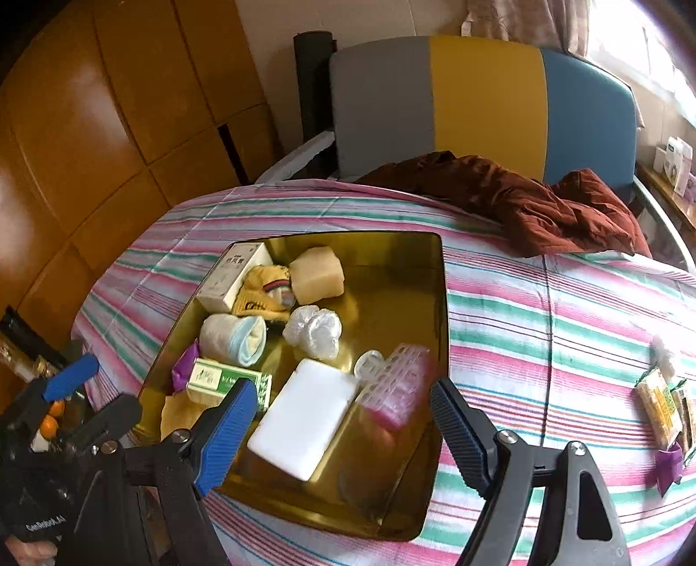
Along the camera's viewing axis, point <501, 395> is 19.5 cm out.
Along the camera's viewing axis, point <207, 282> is 30.2 cm out.
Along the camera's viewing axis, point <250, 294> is 28.2 cm out.
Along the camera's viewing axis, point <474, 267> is 30.5 cm out.
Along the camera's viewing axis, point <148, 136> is 67.8 cm out.
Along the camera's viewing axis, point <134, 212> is 71.5 cm out.
